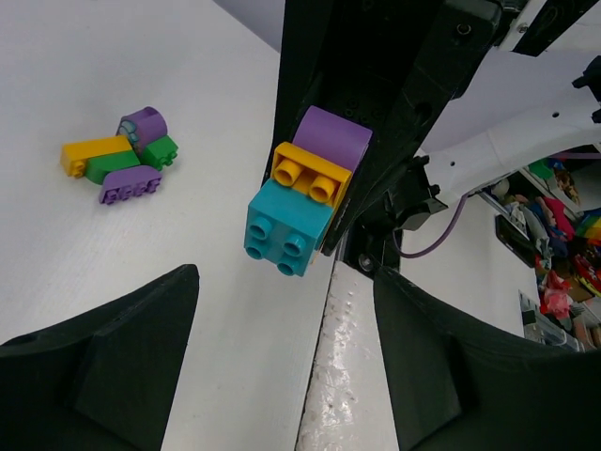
1. From the camera's view, would pushing the green brick at (100, 166) on its left side make it slide toward the purple brick at (326, 135)?
yes
2. In standard image pixel coordinates, would the check x(the green brick at (100, 166)) < x(the purple brick at (326, 135)) pass?
yes
3. If someone wrongly assumed the purple brick at (326, 135) and the green brick at (100, 166) were equally far from the camera, would they underestimate or overestimate how big the purple brick at (326, 135) is compared with the green brick at (100, 166)?
overestimate
